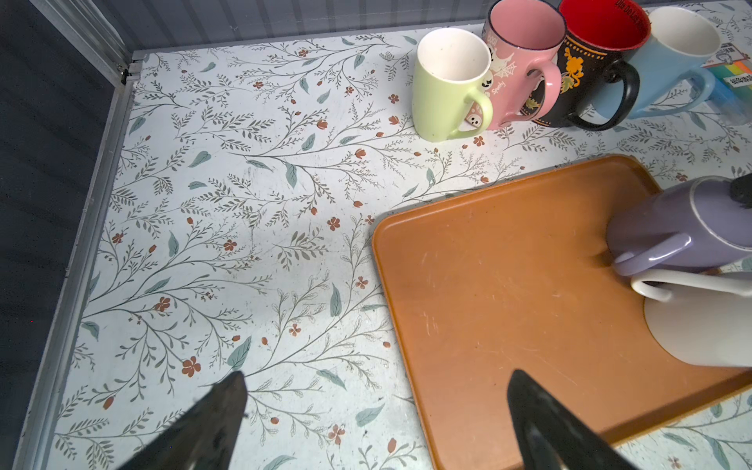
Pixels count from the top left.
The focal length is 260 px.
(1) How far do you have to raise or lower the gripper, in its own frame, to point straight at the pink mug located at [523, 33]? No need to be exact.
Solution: 150 millimetres up
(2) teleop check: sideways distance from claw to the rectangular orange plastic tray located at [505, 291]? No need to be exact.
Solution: 150 millimetres right
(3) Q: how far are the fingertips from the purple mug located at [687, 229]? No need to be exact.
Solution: 334 millimetres
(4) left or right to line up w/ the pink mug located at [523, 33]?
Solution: right
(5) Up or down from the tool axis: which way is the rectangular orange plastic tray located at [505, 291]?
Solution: down
